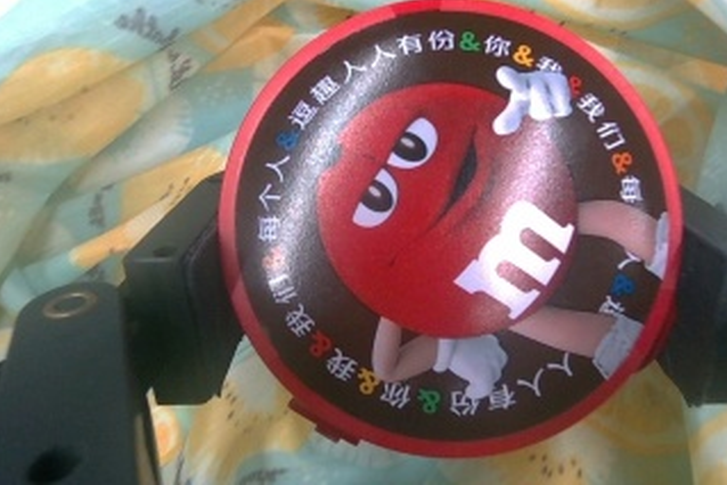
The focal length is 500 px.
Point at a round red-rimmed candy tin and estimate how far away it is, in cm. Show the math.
Location: (450, 199)
Edge pixels: (222, 226), (680, 226)
Span in the image = 680 - 222 = 458 px
Real span ~ 7.3 cm
Depth = focal length * real span / span in the image = 500 * 7.3 / 458 = 8.0 cm
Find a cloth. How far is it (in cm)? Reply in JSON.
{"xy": [101, 46], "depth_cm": 10.8}
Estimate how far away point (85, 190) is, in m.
0.143
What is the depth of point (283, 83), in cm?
8.0
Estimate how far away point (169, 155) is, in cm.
14.6
